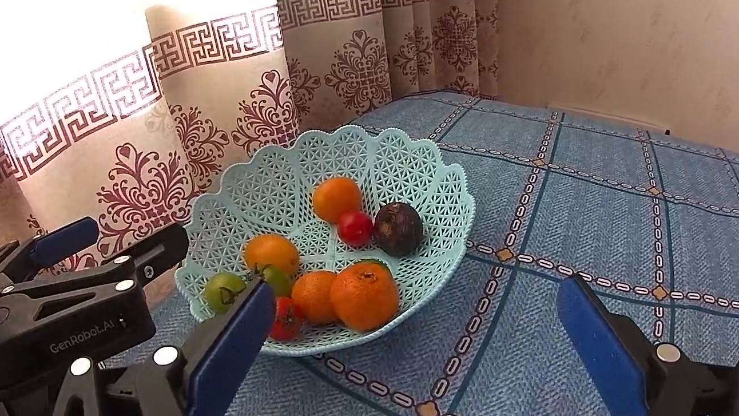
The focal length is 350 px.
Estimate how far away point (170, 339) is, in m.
0.193
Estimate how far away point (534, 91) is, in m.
1.059
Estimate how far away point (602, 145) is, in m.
0.381
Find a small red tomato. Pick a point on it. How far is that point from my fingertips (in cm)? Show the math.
Where the fingertips would meet: pixel (419, 276), depth ~ 12.9 cm
Small red tomato: pixel (354, 226), depth ~ 26.0 cm
Ahead = object depth - fingertip depth = 26.0 - 12.9 = 13.1 cm
Right of the fingertips ~ -4.7 cm
Down from the fingertips ~ -0.1 cm
Total distance = sqrt(ahead**2 + right**2 + down**2) = sqrt(13.1**2 + (-4.7)**2 + (-0.1)**2) = 13.9 cm
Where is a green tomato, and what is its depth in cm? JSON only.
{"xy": [221, 291], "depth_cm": 17.7}
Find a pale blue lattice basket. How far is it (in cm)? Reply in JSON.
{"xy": [265, 195], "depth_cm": 29.5}
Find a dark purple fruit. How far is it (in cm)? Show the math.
Pixel: (398, 226)
Edges: (395, 256), (401, 202)
Span in the image = sqrt((401 - 395)**2 + (256 - 202)**2) = 54 px
Real span ~ 3.9 cm
Distance = focal length * real span / span in the image = 350 * 3.9 / 54 = 25.3 cm
